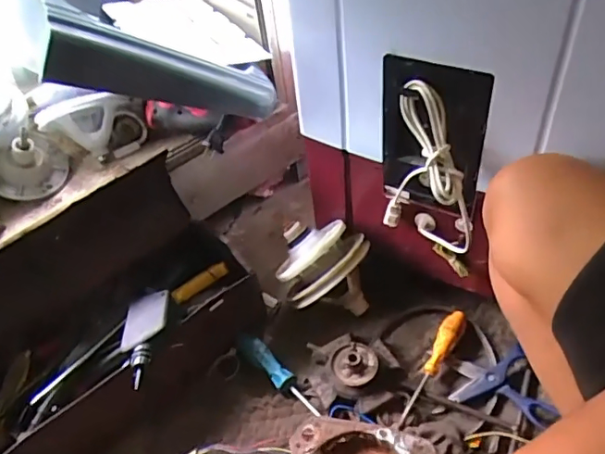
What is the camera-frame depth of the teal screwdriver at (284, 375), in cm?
74.5
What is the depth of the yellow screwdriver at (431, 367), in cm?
73.6
